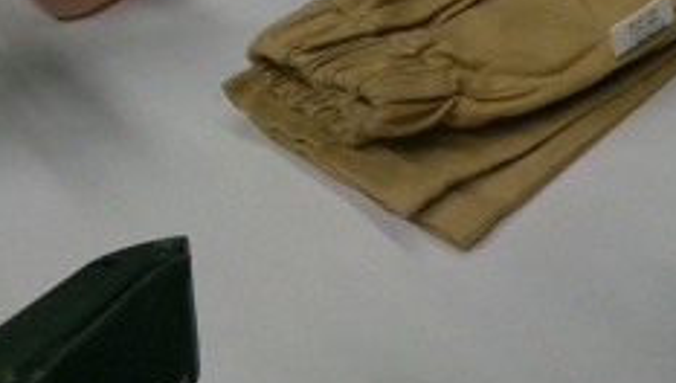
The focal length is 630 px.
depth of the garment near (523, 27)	25.0 centimetres
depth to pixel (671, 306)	17.0 centimetres
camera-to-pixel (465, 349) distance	18.5 centimetres
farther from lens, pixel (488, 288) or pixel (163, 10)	pixel (163, 10)
